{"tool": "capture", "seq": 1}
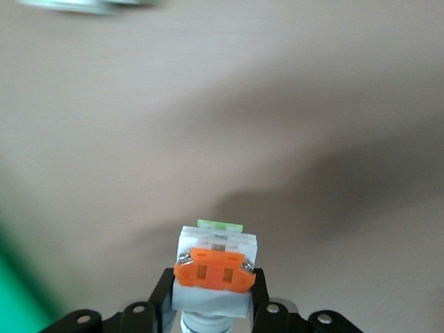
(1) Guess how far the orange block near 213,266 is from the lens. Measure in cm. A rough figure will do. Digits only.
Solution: 13
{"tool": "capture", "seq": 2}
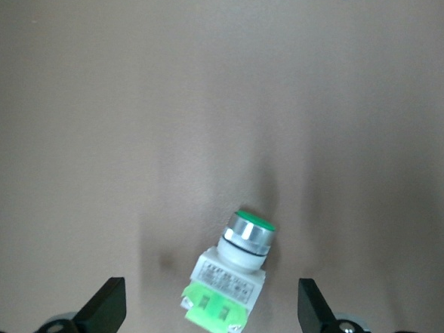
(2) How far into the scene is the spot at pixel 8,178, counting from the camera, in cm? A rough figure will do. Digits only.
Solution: 22
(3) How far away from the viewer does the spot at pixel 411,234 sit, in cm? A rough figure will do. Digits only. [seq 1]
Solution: 21
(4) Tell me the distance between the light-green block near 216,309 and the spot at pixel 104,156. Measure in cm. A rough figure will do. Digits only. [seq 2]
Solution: 13
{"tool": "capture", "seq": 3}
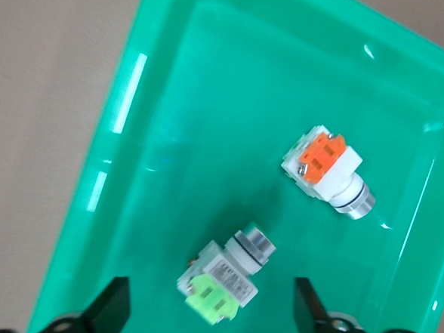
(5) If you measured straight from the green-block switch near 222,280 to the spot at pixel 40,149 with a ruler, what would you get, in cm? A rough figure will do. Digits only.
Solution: 14
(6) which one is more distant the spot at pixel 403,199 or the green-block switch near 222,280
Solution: spot at pixel 403,199
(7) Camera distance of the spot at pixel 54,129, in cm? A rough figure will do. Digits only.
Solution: 19
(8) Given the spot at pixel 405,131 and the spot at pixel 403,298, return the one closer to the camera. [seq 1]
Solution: spot at pixel 405,131
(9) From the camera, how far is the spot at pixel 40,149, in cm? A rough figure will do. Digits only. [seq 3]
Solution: 19
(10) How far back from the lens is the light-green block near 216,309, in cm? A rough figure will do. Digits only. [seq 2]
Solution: 15
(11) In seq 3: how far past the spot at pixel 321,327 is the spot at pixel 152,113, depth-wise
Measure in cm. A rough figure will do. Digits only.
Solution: 9
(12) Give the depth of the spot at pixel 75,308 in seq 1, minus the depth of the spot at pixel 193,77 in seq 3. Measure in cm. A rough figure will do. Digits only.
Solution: 5
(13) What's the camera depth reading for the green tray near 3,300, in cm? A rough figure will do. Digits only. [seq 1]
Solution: 22
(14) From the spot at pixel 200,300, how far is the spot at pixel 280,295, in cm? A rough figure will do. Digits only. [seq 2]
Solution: 5
